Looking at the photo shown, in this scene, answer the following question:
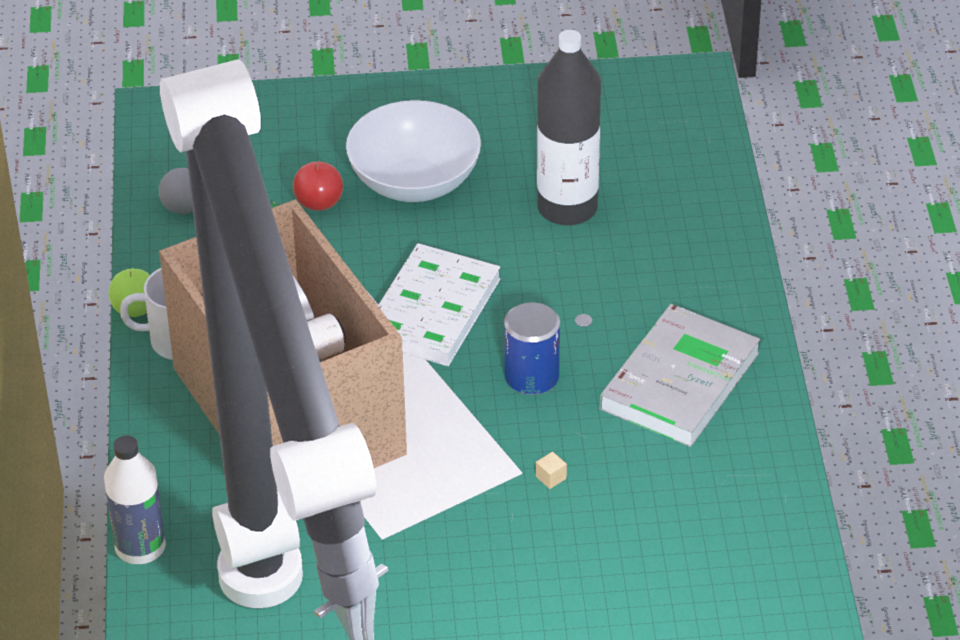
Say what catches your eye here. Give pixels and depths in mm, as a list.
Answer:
- book (437, 301): 3890 mm
- block (551, 470): 3660 mm

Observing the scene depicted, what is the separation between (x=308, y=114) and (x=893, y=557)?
1314 millimetres

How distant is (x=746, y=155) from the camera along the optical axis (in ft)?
13.577

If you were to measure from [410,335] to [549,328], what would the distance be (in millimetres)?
219

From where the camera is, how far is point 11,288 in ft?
14.135

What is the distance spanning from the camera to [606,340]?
3.869 m

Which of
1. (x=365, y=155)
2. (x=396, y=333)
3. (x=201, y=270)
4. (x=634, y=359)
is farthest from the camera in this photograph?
(x=365, y=155)

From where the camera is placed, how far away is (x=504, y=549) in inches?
141.81

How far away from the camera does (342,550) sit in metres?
2.931

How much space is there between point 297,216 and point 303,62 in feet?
6.657

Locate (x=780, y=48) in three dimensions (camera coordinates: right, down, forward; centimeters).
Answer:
(61.3, -55.4, 573.5)

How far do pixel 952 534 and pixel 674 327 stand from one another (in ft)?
3.788

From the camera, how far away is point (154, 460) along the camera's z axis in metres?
3.719

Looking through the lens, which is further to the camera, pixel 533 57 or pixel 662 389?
pixel 533 57

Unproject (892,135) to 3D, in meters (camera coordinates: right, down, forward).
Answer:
(0.812, -0.363, 5.539)

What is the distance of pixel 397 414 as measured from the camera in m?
3.657

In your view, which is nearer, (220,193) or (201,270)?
(220,193)

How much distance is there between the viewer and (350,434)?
2.895 metres
